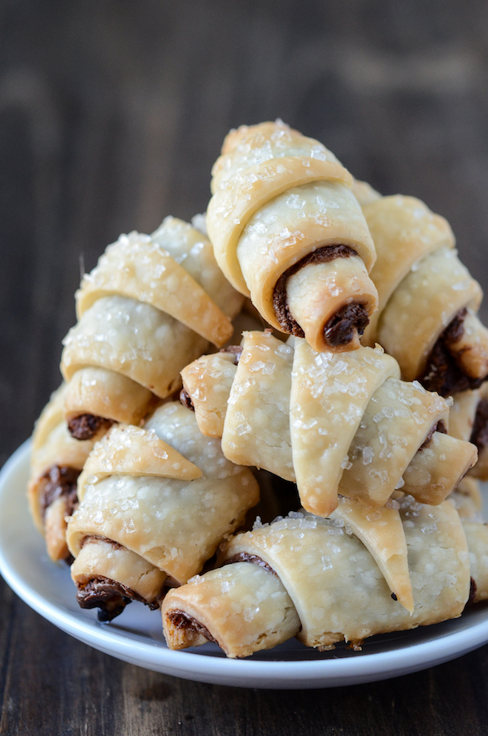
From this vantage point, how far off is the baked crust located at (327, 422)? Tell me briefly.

0.215m.

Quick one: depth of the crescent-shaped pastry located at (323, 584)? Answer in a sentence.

I'd estimate 0.221m.

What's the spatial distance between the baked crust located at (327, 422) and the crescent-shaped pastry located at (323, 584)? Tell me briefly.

Close to 0.034m.

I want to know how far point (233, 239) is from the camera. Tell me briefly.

Roughly 0.235m from the viewpoint.

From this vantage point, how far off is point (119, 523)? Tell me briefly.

Around 0.231m.

